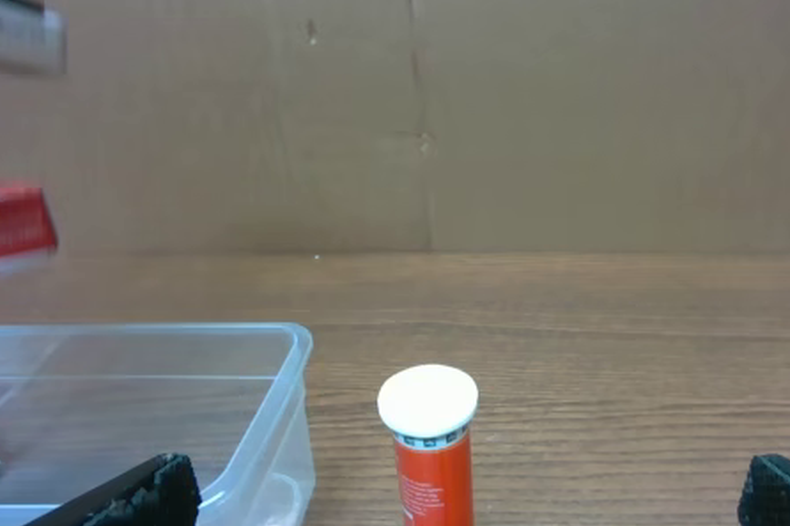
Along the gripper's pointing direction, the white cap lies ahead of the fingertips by 92 mm.
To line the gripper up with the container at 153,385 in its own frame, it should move 185 mm left and 129 mm down.
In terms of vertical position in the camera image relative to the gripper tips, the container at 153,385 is further up.
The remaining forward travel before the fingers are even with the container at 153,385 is 210 mm.
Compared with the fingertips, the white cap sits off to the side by 12 mm left.
